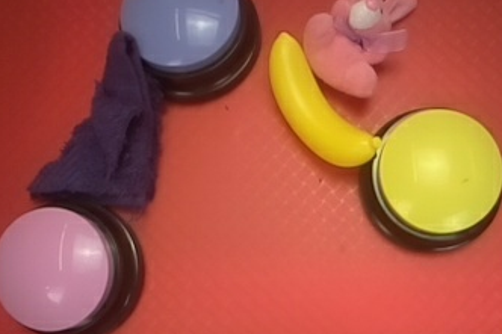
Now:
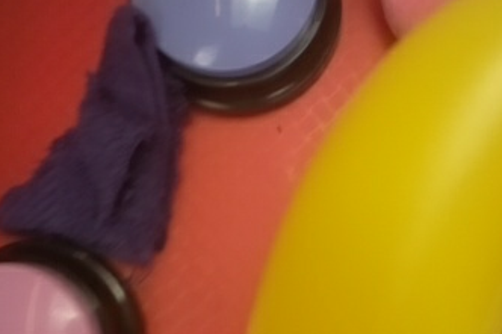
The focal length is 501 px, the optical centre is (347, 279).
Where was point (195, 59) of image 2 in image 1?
[165, 63]
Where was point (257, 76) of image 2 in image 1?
[206, 69]
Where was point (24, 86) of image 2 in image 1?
[51, 102]
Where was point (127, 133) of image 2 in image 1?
[124, 112]
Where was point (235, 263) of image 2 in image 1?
[204, 202]
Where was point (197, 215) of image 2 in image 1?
[175, 172]
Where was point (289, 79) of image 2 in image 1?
[228, 71]
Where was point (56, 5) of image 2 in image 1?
[70, 47]
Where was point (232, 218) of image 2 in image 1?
[199, 171]
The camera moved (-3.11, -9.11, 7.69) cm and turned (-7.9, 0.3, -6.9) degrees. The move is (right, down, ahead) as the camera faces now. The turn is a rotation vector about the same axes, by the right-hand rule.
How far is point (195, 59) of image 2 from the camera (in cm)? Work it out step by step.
In image 1: (165, 63)
Lens distortion: too large to triangulate
Depth by eye ≈ 17.7 cm
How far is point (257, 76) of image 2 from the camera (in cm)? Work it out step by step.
In image 1: (206, 69)
Lens distortion: small
Without the rotation = (206, 69) rotated by (7.9, -0.3, 6.9) degrees = (225, -35)
Shift in y = -35 − 76 = -111 px
Pixels from centre = -35 − 279 = -314 px
Depth = (focal length × move down − pixels from centre × move ahead) ÷ shift = (501 × (-9.11) − (-314) × 7.69) ÷ (-111) = (-4564.11 − (-2414.66)) ÷ (-111) = -2149.45 ÷ (-111) = 19.4 cm
